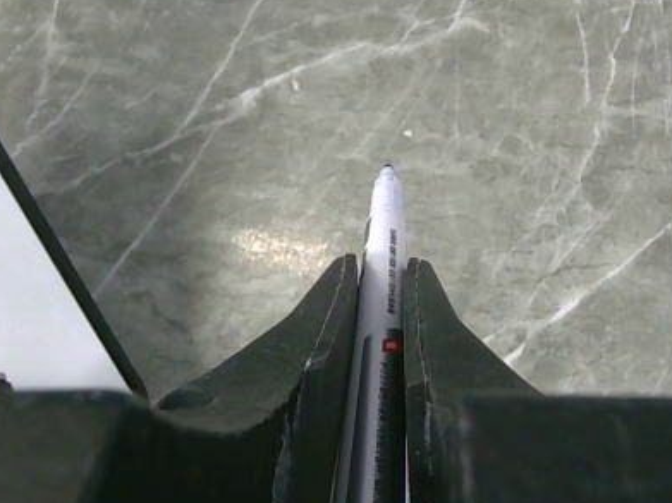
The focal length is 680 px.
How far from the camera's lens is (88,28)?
448mm

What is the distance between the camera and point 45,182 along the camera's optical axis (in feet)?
1.43

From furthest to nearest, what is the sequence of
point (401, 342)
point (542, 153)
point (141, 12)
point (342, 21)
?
1. point (141, 12)
2. point (342, 21)
3. point (542, 153)
4. point (401, 342)

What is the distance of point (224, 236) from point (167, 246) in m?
0.04

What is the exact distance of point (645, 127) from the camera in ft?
1.15

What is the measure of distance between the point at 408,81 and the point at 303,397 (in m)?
0.33

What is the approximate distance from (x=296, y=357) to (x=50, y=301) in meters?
0.26

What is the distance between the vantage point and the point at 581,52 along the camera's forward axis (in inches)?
14.42

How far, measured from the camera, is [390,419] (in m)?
0.10

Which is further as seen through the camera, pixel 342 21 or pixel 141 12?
pixel 141 12

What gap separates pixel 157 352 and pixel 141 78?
17.1 cm

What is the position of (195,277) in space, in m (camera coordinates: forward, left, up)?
(0.401, 0.080, -0.014)

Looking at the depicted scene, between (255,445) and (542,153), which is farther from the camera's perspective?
(542,153)

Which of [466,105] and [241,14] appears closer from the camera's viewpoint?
[466,105]

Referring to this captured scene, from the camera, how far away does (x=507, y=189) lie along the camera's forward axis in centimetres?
36.4

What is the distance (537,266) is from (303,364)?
0.930 feet

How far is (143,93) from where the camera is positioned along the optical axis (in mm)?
430

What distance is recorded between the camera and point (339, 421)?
108 mm

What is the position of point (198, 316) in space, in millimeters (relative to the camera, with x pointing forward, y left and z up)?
(396, 77, -36)

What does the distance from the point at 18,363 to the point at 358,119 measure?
0.699 feet

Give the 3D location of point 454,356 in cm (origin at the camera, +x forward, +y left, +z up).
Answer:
(9.4, -1.7, -1.4)

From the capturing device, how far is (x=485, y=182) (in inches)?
14.48

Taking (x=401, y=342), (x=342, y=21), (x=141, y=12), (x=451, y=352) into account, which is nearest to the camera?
(x=451, y=352)
